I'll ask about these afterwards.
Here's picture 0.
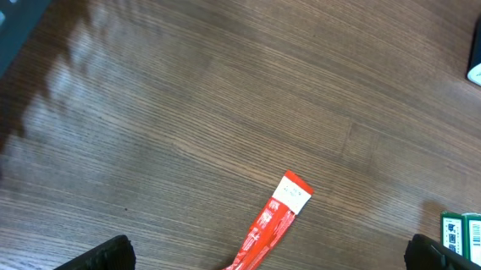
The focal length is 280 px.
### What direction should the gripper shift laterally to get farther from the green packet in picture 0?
left

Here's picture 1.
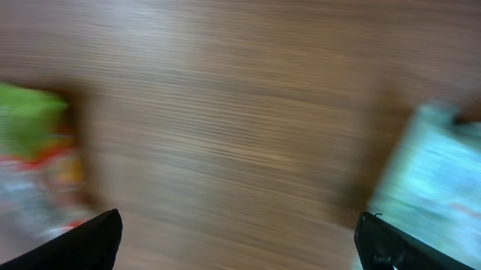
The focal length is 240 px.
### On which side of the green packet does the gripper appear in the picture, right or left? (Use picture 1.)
right

